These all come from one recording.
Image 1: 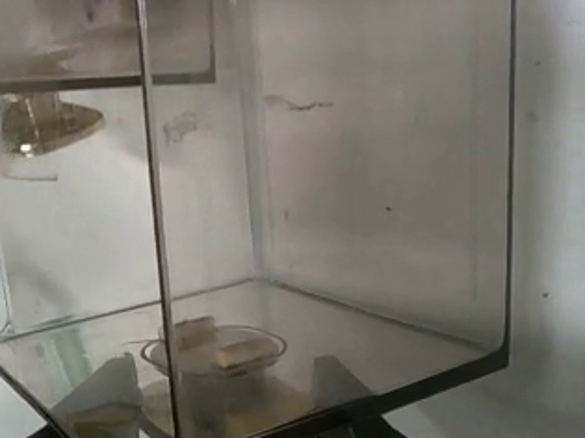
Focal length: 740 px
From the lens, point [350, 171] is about 15 centimeters away.
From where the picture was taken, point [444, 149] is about 13 centimeters away.
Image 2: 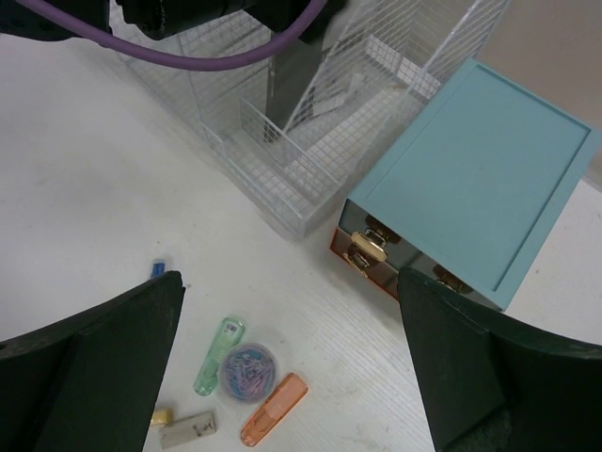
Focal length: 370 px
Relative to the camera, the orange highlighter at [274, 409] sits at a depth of 39 centimeters.
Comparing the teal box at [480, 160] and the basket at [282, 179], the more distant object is the basket.
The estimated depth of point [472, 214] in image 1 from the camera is 13 centimeters.
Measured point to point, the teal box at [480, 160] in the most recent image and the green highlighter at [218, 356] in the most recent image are 34 centimeters apart.
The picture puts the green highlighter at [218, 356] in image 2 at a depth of 40 centimeters.
